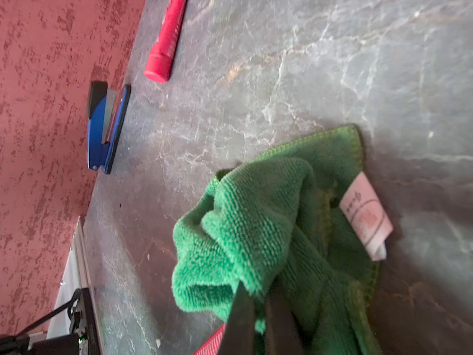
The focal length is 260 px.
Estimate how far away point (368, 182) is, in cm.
12.4
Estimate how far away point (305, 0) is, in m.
0.18
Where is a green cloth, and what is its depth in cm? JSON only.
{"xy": [267, 226], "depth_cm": 8.8}
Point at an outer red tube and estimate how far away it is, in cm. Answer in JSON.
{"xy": [157, 69], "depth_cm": 32.5}
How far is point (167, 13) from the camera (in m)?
0.34
